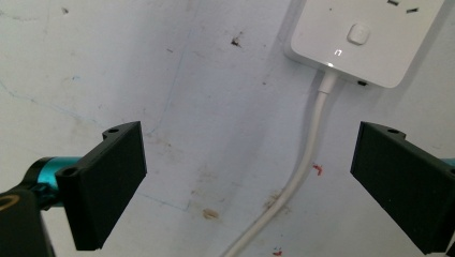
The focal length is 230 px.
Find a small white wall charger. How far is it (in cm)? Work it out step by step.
Location: (358, 36)
Opposite edges: (287, 43), (421, 43)
Apparent size = 421 − 287 = 134 px
True size ≈ 9.3 cm
Distance from the camera = focal length × true size / apparent size = 230 × 9.3 / 134 = 16.0 cm
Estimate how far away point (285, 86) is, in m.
0.203
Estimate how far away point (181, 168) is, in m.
0.225
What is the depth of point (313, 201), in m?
0.221
